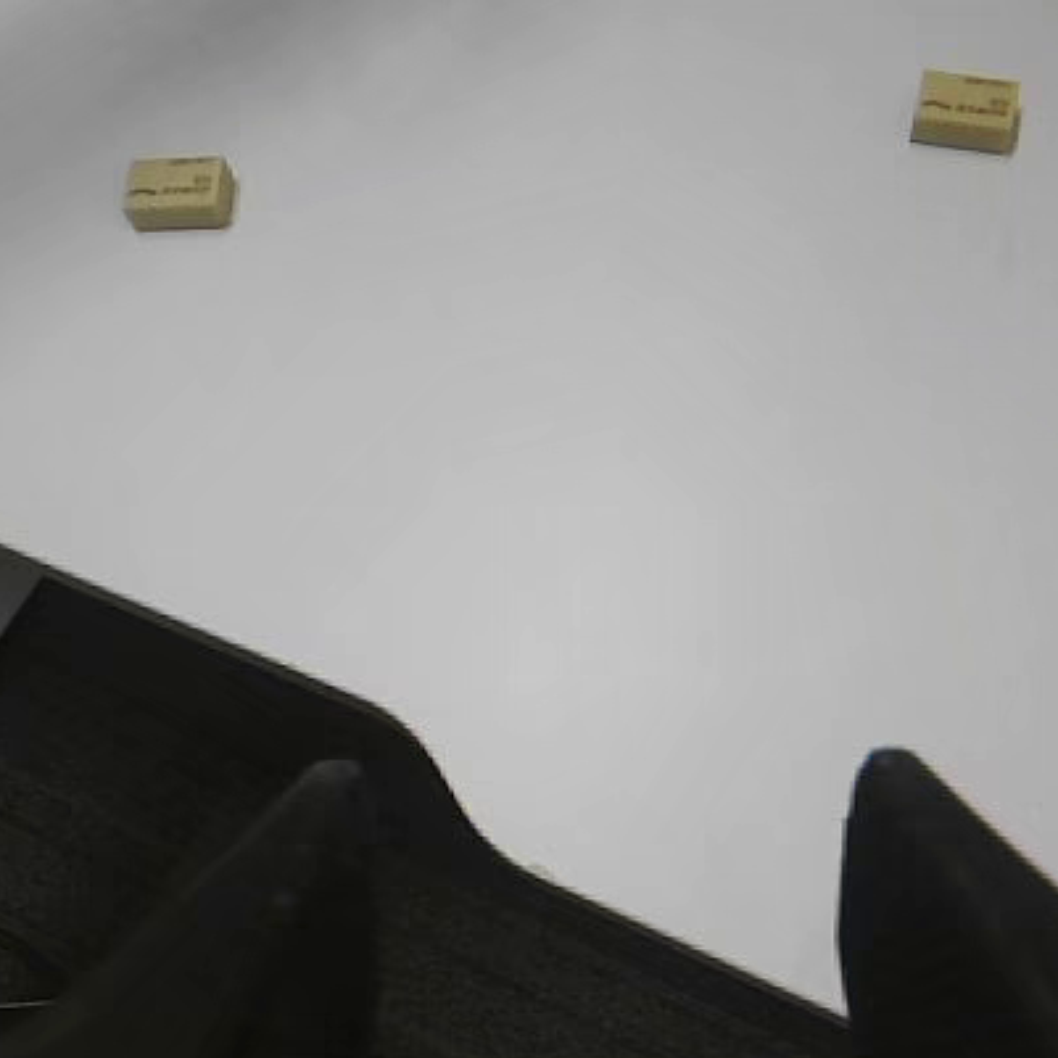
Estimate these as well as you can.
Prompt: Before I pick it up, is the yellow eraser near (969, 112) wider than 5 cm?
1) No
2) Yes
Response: 1

